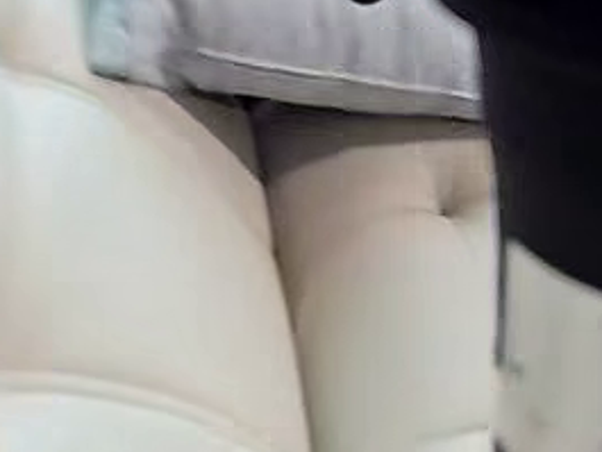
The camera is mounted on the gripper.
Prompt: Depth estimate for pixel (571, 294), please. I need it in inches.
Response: 2.6in

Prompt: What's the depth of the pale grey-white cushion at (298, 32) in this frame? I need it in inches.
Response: 22.1in

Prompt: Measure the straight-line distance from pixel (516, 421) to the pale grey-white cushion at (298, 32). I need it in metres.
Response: 0.515m

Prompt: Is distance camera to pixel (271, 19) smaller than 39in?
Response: yes

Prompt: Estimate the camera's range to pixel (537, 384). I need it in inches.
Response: 3.0in

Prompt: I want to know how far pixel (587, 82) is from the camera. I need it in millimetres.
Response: 53mm

